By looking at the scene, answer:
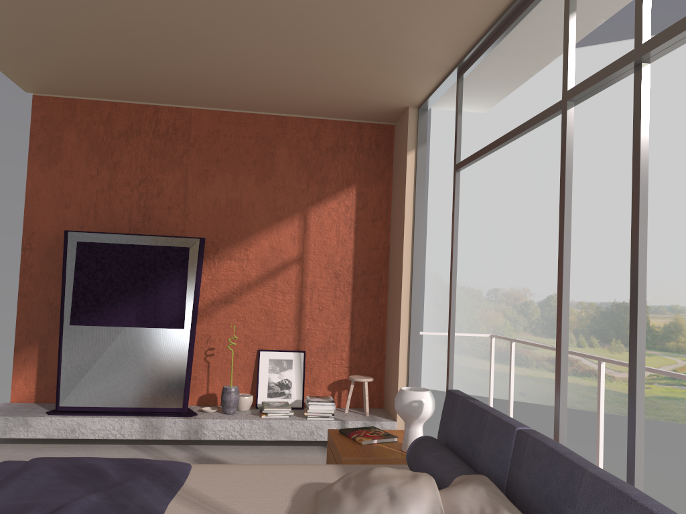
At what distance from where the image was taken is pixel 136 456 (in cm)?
488

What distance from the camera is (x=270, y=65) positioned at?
182 inches

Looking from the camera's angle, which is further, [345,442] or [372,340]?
[372,340]

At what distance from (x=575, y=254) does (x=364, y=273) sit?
54.9 feet

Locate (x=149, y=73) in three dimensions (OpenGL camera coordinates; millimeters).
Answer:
(-1611, 1522, -4935)

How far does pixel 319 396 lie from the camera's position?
5.60 m

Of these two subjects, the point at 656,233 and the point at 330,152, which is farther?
the point at 656,233

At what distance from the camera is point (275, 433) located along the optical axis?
5192 millimetres

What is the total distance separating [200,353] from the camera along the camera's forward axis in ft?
18.7

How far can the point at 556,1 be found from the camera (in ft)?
11.3

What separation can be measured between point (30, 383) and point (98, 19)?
3386 millimetres

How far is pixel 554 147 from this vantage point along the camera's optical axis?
21.3 metres

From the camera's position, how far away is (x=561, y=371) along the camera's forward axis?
8.94 feet

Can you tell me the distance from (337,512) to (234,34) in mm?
3237

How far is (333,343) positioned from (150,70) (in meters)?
2.98

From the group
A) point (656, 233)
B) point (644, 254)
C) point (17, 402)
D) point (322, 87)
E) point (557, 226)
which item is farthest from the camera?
point (557, 226)

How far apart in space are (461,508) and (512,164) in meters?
21.5

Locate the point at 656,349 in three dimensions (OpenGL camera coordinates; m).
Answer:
(10.15, -3.00, -19.22)

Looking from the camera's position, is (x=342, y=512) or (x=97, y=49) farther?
(x=97, y=49)

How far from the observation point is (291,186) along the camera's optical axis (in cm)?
590

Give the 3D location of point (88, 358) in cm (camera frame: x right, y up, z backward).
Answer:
(-220, -87, -512)

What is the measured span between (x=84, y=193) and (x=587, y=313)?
18.5 m

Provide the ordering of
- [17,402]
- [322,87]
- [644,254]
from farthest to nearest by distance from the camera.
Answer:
[17,402], [322,87], [644,254]
